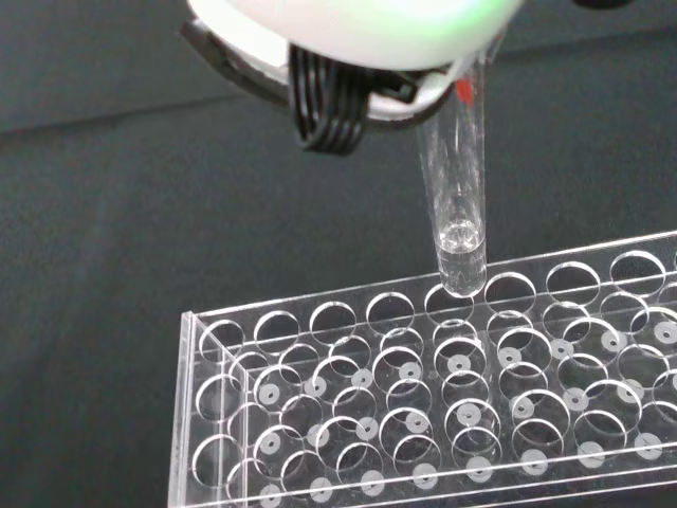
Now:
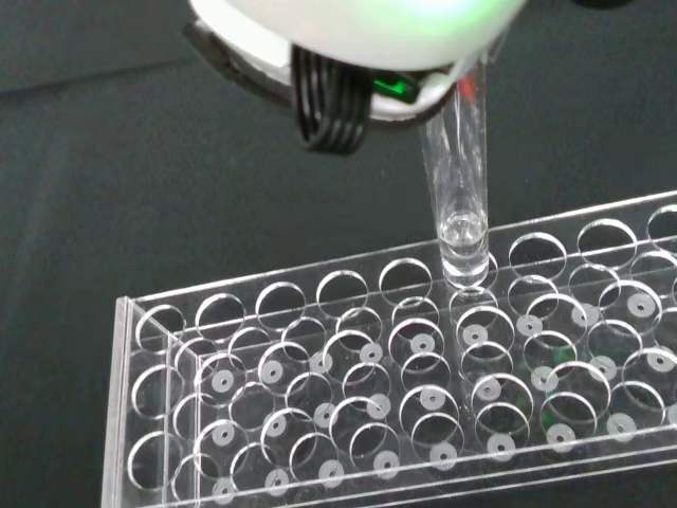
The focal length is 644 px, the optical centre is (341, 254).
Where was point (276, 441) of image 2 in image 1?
[321, 451]
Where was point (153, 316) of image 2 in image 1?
[213, 331]
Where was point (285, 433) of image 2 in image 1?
[328, 444]
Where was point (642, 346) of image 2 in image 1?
[669, 368]
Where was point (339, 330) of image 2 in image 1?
[383, 348]
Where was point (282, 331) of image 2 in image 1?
[331, 348]
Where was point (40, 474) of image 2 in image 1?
[97, 478]
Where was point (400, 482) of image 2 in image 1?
[438, 490]
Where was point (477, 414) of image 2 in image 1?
[512, 429]
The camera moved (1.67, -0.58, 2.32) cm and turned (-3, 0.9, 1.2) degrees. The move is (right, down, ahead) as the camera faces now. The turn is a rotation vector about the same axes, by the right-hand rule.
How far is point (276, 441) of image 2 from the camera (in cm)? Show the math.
Same point in image 1: (321, 451)
Lens distortion: small
With the camera's turn undone = (321, 451) rotated by (3, -0.9, -1.2) degrees = (315, 415)
Parallax in x = 315 - 276 = 39 px
Pixels from centre = 315 - 341 = -26 px
Depth = (focal length * move right - pixels from centre * move ahead) / parallax = (644 * 1.67 - (-26) * 2.32) / 39 = (1075.48 - (-60.32)) / 39 = 1135.8 / 39 = 29.1 cm
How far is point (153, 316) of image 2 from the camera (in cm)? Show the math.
Same point in image 1: (213, 331)
Lens distortion: small
With the camera's turn undone = (213, 331) rotated by (3, -0.9, -1.2) degrees = (204, 300)
Parallax in x = 204 - 153 = 51 px
Pixels from centre = 204 - 341 = -137 px
Depth = (focal length * move right - pixels from centre * move ahead) / parallax = (644 * 1.67 - (-137) * 2.32) / 51 = (1075.48 - (-317.84)) / 51 = 1393.32 / 51 = 27.3 cm
